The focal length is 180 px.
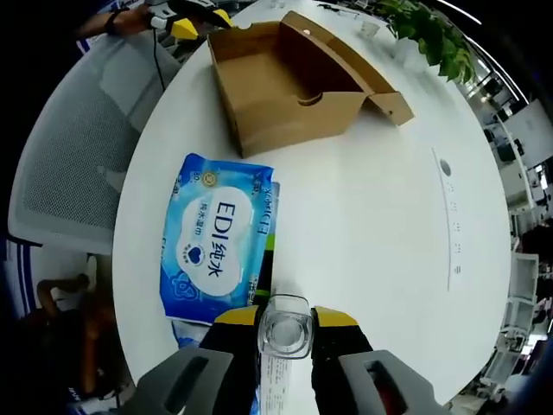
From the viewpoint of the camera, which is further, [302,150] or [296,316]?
[302,150]

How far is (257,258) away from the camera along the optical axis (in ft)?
0.548

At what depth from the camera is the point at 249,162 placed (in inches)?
8.72

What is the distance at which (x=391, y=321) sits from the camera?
20.1cm

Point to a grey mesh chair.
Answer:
[77, 148]

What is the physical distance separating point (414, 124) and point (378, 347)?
1.391 ft

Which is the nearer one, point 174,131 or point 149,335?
point 149,335

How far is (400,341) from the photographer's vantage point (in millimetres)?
196

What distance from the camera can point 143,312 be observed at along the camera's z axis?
0.559ft

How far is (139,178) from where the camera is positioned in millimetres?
202

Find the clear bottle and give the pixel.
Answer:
(284, 327)

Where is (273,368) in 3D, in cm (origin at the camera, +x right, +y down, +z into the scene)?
(-1.0, 13.1, 12.5)

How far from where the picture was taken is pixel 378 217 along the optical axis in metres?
0.226

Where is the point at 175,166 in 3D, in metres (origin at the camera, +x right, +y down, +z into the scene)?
(-0.150, -0.077, 0.211)

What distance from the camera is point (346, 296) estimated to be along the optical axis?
20.3cm

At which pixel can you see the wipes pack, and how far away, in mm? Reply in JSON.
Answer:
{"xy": [216, 247], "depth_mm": 166}

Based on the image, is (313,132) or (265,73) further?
(265,73)

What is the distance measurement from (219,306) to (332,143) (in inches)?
9.74

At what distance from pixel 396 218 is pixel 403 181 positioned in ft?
0.215

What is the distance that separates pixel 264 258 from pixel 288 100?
0.163m

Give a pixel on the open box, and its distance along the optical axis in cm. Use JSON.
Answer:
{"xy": [299, 82], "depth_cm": 25.8}
